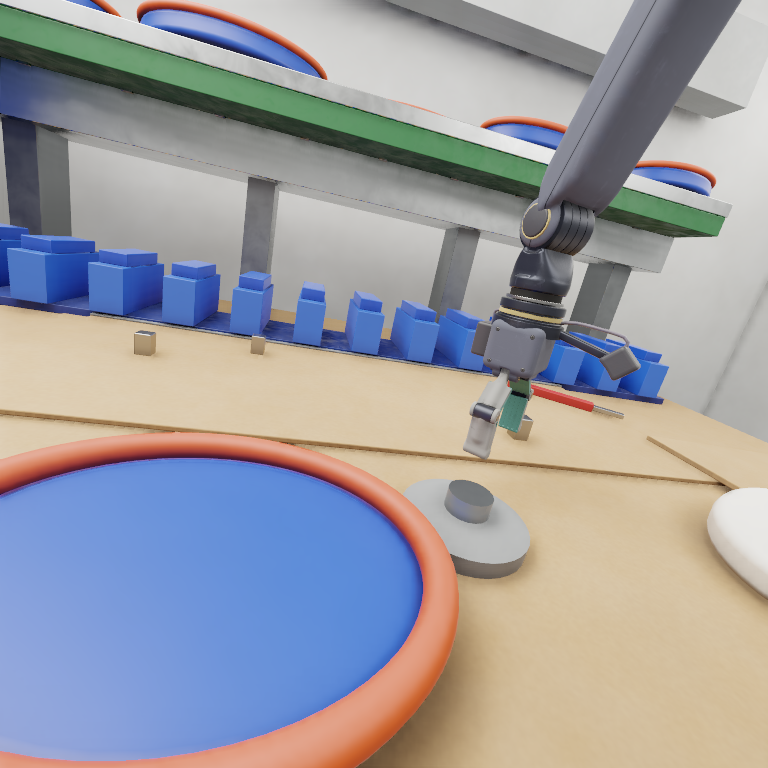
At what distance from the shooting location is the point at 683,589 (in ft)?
1.140

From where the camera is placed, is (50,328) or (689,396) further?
(689,396)

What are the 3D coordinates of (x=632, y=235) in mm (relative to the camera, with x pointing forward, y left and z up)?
(1196, -765, 457)

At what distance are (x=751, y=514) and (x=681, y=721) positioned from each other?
30.4 cm

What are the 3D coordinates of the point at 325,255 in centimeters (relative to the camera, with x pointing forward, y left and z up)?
(158.6, 23.9, 52.5)

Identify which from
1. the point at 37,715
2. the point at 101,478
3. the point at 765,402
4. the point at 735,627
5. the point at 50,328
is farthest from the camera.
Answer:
the point at 765,402

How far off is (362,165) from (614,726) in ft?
3.658

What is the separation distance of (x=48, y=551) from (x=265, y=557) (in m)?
0.116

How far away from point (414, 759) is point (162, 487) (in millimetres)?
227

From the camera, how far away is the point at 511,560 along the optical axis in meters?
0.314

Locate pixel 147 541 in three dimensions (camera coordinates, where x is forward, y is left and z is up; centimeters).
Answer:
(23.5, 14.3, -9.5)

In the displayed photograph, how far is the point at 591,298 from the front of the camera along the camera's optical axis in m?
1.354

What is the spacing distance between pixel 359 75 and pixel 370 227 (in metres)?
0.511

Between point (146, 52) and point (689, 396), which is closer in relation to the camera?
point (146, 52)

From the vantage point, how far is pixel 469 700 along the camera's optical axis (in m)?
0.219

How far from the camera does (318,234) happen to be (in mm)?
1556

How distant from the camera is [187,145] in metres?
0.936

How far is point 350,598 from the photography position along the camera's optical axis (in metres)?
0.225

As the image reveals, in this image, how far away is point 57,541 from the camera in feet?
0.729

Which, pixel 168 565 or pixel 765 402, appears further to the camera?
pixel 765 402

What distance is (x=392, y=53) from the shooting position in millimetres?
1399

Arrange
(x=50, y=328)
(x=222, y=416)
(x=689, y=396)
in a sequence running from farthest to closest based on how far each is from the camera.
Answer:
(x=689, y=396)
(x=50, y=328)
(x=222, y=416)

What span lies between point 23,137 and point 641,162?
1.538 metres
